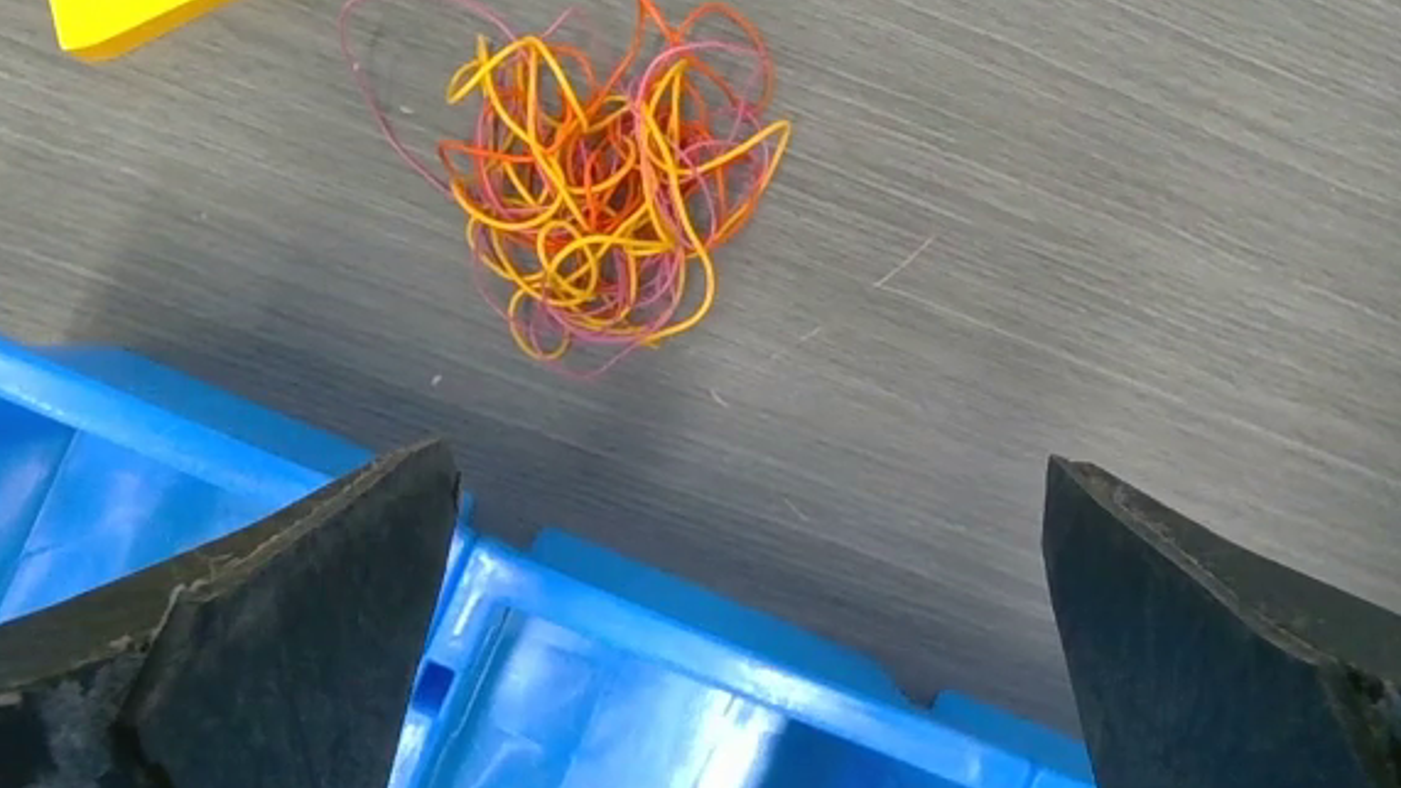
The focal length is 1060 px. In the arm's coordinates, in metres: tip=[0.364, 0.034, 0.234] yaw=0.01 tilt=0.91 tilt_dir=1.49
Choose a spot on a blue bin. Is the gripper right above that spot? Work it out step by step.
Blue bin: pixel (675, 774)
Where the gripper would land: (683, 414)
Error right in the image: about -0.001 m
Error up in the image: about -0.125 m
Image right, in the arm's axes = (cos(yaw), sin(yaw)) = (cos(0.01), sin(0.01)) = (1.000, 0.010)
Image up, in the arm's axes = (-sin(yaw), cos(yaw)) = (-0.010, 1.000)
Move = error right * image right + error up * image up = -0.001 * (1.000, 0.010) + (-0.125) * (-0.010, 1.000) = (0.000, -0.125) m
Goal = tip + move = (0.364, 0.034) + (0.000, -0.125) = (0.364, -0.091) m
Distance to move = sqrt(0.000^2 + (-0.125)^2) = 0.125 m
Lined up (within 0.02 m)? 0.125 >= 0.02, so no
